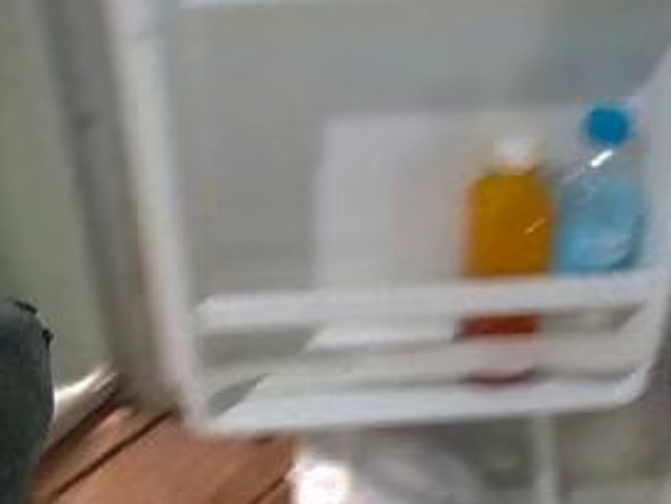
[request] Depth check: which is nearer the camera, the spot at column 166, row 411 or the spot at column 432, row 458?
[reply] spot at column 166, row 411
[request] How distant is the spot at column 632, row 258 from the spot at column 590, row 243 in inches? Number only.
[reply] 1.3
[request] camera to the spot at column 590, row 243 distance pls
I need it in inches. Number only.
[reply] 27.4
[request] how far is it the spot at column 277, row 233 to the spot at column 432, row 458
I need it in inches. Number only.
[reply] 17.5
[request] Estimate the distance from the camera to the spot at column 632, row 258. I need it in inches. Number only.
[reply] 27.8
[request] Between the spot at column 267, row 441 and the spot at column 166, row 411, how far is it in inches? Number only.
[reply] 3.6
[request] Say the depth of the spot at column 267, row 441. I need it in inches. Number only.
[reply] 33.9
